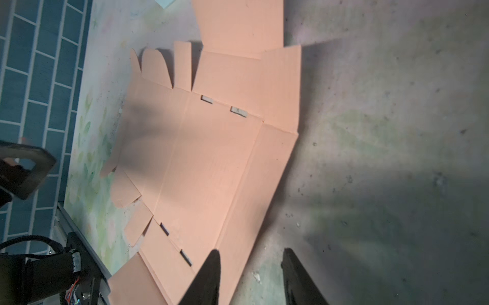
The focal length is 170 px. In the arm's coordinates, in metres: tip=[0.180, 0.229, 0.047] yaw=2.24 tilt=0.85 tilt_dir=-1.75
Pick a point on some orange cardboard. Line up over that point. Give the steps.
Orange cardboard: at (206, 139)
Spot straight below the gripper: (276, 241)
Error right in the picture: about -0.073 m
Error up in the picture: about 0.079 m
Picture right, in the arm's axes = (cos(yaw), sin(yaw)) = (cos(2.24), sin(2.24)) = (-0.620, 0.784)
Picture up, in the arm's axes = (-sin(yaw), cos(yaw)) = (-0.784, -0.620)
Move = error right * picture right + error up * picture up = -0.073 * (-0.620, 0.784) + 0.079 * (-0.784, -0.620) = (-0.017, -0.106) m
Goal = tip + move = (0.180, 0.229) + (-0.017, -0.106) = (0.163, 0.123) m
Distance to move = sqrt((-0.017)^2 + (-0.106)^2) = 0.107 m
Lined up before moving (within 0.02 m)? 0.107 >= 0.02, so no
